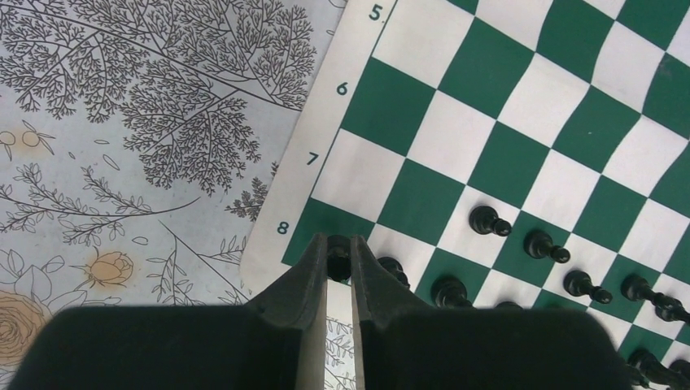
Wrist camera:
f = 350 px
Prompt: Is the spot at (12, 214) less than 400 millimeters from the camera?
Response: yes

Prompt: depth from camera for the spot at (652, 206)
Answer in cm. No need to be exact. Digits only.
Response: 21

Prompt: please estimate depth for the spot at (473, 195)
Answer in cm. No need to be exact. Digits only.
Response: 19

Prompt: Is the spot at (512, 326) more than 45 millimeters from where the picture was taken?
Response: no

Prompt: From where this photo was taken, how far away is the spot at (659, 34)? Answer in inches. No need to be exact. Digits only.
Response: 7

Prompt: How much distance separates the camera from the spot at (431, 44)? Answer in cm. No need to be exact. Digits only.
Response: 17

